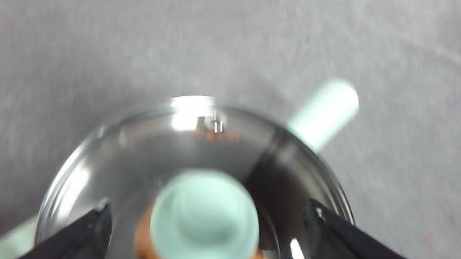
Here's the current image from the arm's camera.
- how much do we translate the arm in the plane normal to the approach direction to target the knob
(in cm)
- 0.3 centimeters to the left, then 1.6 centimeters down
